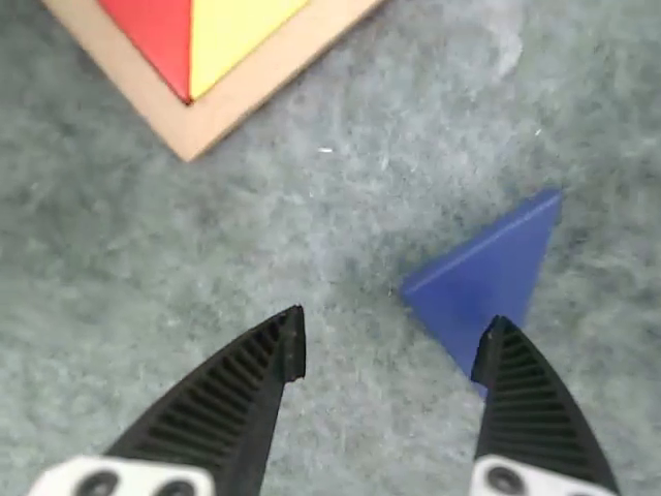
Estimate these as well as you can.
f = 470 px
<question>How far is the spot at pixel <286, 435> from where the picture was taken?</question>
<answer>0.164 m</answer>
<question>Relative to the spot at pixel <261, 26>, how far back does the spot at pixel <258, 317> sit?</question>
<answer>0.032 m</answer>
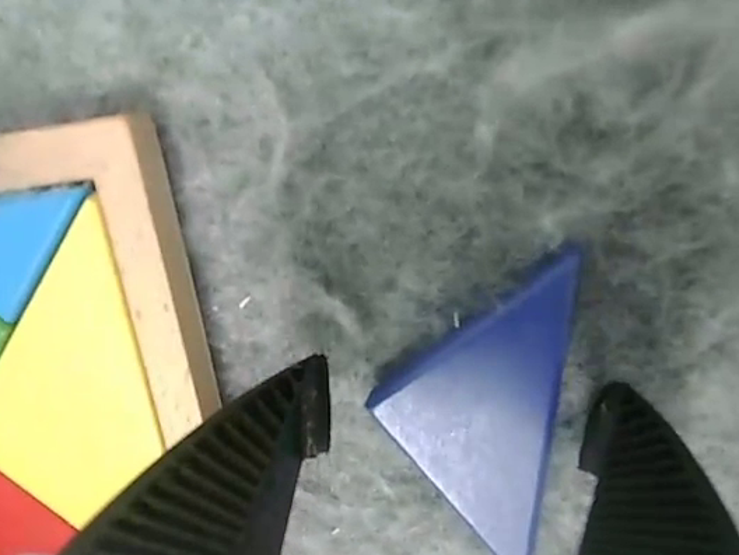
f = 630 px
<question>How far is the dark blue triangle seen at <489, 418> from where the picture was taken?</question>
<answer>0.125 m</answer>
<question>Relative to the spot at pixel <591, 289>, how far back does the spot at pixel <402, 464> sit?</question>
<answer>0.024 m</answer>
